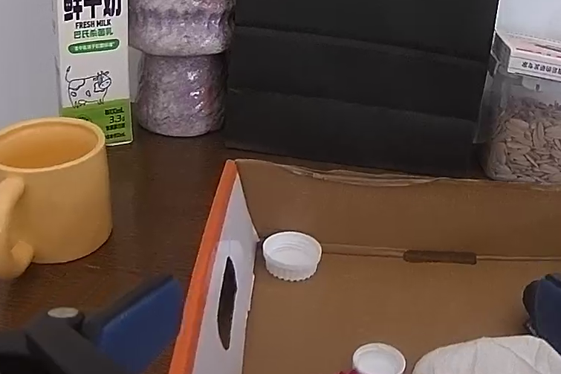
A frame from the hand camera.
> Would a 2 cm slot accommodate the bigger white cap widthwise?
no
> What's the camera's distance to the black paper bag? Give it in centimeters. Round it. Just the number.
52
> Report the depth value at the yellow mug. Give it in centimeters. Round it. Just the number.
32
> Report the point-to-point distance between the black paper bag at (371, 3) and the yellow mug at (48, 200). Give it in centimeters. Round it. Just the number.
34
